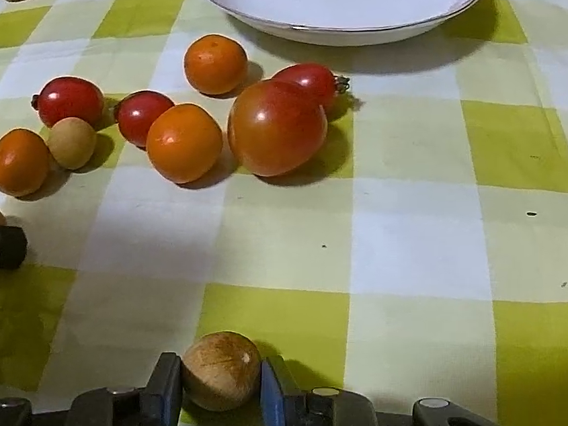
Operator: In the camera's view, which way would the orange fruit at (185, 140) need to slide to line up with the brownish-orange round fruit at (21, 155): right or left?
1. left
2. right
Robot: 1.
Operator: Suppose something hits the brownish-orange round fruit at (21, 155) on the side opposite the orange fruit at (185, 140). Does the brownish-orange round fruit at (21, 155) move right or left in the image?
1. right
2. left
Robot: 1.
